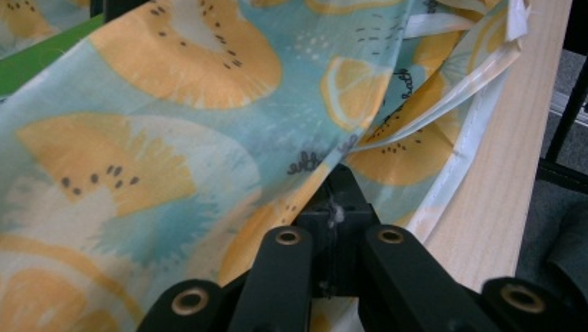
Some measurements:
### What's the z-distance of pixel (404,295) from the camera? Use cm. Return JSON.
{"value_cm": 5.2}

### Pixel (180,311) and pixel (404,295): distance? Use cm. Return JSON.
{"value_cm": 3.8}

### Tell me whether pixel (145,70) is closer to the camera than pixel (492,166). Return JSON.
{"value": true}

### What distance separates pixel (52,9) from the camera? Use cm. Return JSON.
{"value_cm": 14.9}

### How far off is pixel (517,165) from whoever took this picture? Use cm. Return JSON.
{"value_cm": 13.0}

